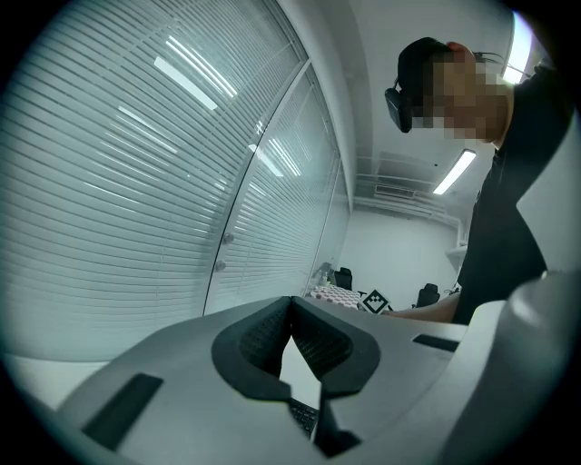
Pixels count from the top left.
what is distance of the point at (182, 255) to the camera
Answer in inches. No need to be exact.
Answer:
approx. 13 in
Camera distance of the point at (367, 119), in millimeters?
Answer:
approx. 1833 mm
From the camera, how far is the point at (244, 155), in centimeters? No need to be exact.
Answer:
approx. 44 cm
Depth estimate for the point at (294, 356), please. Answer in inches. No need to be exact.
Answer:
approx. 18 in
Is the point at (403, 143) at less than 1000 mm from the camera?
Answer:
no
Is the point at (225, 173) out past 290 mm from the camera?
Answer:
yes
